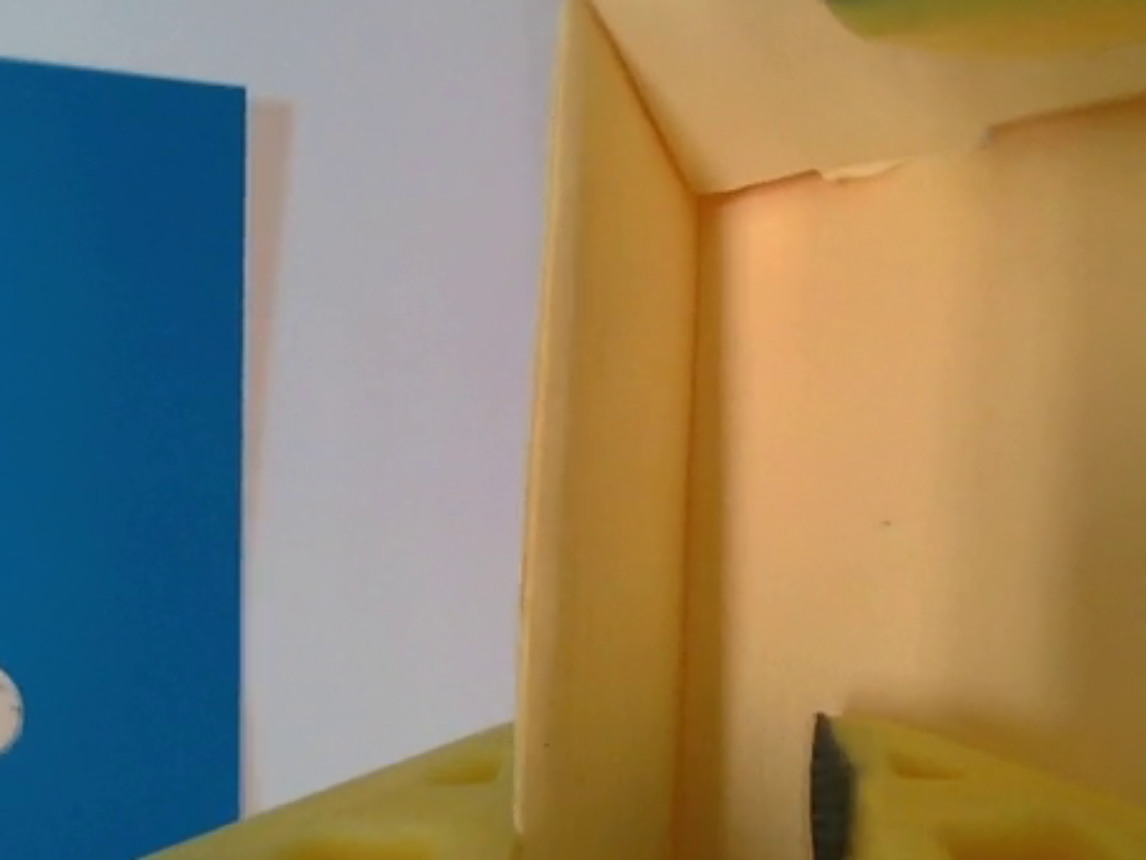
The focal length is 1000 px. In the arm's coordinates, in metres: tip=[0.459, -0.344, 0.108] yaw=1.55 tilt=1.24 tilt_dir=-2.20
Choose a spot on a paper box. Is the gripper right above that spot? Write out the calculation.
Paper box: at (1025, 411)
Going straight down, the gripper lands at: (698, 768)
Offset right in the image ~ -0.001 m
Offset up in the image ~ 0.035 m
Image right, in the arm's axes = (cos(yaw), sin(yaw)) = (cos(1.55), sin(1.55)) = (0.021, 1.000)
Image up, in the arm's axes = (-sin(yaw), cos(yaw)) = (-1.000, 0.021)
Move = offset right * image right + offset up * image up = -0.001 * (0.021, 1.000) + 0.035 * (-1.000, 0.021) = (-0.035, 0.000) m
Target = tip + move = (0.459, -0.344) + (-0.035, 0.000) = (0.424, -0.344) m
Length of the move = sqrt((-0.035)**2 + 0.000**2) = 0.035 m
Lined up (within 0.02 m)? 0.035 >= 0.02, so no
